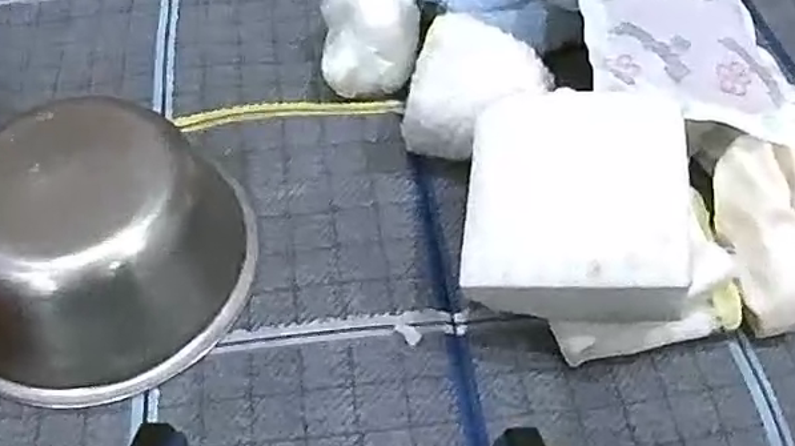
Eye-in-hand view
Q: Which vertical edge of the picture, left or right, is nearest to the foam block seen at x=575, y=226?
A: Right
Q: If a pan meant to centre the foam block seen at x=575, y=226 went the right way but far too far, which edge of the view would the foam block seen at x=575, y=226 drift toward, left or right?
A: Left
